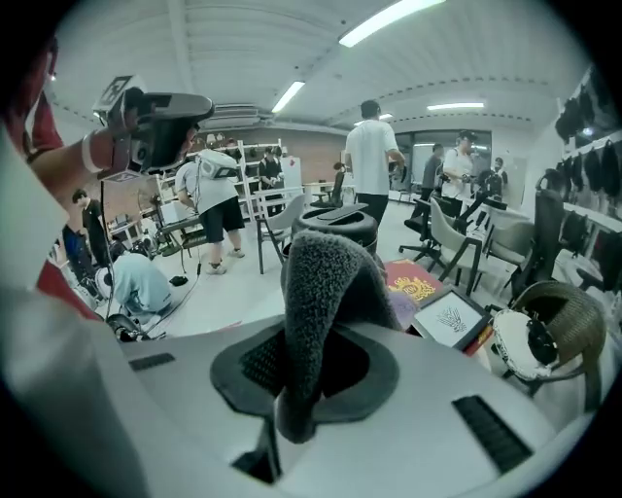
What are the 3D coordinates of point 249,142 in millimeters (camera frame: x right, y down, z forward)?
(-1696, -2817, 3443)

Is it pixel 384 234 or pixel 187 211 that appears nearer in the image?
pixel 187 211

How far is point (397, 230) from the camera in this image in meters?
2.436

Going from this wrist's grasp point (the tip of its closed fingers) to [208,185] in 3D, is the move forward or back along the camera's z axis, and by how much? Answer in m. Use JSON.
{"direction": "forward", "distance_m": 1.153}

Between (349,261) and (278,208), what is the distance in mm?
3395

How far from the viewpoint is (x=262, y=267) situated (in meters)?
1.545

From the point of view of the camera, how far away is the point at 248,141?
3420 millimetres

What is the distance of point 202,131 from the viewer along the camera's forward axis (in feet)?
8.820

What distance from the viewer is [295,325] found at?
6.9cm

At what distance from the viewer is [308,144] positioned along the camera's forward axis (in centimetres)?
427.7

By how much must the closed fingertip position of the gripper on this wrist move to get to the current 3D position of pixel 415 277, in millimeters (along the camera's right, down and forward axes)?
(257, 28, 192)

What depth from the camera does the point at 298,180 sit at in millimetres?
4053

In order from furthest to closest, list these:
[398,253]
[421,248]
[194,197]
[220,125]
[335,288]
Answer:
[220,125] > [398,253] > [421,248] > [194,197] > [335,288]

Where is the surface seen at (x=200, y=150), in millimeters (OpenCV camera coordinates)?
(-2554, -2175, 2600)

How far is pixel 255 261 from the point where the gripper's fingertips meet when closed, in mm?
1890

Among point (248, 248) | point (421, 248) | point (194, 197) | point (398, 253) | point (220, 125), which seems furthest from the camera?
point (220, 125)

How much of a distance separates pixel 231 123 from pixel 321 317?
4.519m

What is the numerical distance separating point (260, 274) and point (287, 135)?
4304 mm

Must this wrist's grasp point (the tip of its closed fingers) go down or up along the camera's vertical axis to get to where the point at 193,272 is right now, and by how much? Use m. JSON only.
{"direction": "down", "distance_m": 0.346}

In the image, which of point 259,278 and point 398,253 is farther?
point 398,253

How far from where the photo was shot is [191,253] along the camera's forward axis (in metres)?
2.189

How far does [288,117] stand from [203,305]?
5.017m

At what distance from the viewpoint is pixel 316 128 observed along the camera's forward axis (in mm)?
3928

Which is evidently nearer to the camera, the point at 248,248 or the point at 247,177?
the point at 248,248

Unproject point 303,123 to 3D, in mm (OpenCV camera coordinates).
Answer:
(-201, -3803, 3860)

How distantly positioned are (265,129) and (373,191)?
4078mm

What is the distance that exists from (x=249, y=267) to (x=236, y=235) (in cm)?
45.5
